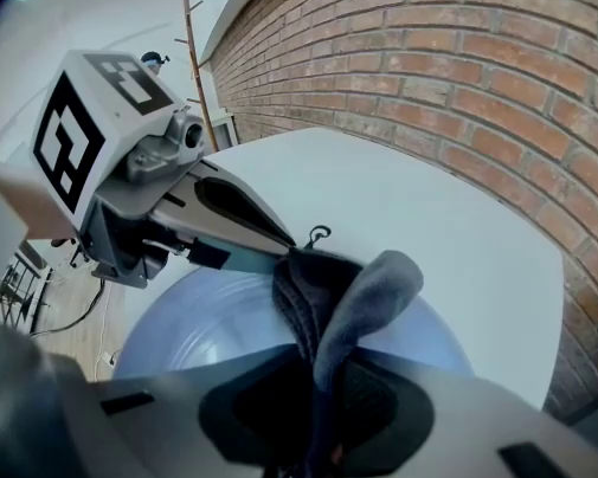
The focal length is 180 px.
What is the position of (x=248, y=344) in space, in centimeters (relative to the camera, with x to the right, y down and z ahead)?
(-4.5, 8.9, 13.4)

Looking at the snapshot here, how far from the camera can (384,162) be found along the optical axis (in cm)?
36.1

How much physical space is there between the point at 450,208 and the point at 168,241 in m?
0.35

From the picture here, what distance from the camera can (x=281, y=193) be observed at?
0.30 meters

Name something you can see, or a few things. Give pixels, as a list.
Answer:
- cloth [342, 292]

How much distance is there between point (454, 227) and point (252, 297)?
0.27 meters

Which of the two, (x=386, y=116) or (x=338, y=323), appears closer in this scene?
(x=338, y=323)

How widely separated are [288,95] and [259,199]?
0.83 m

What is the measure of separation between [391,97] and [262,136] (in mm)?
1022

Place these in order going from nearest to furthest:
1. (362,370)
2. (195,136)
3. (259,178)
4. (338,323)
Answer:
1. (362,370)
2. (338,323)
3. (195,136)
4. (259,178)

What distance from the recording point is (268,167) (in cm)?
38.7

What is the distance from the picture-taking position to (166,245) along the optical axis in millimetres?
105

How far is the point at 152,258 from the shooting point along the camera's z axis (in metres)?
0.12

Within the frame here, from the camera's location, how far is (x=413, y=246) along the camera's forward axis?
0.19 meters

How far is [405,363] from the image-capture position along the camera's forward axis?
59mm

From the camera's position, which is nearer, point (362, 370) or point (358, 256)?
point (362, 370)

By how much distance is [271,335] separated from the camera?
0.449 feet

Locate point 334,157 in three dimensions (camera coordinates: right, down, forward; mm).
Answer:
(79, -188, 392)
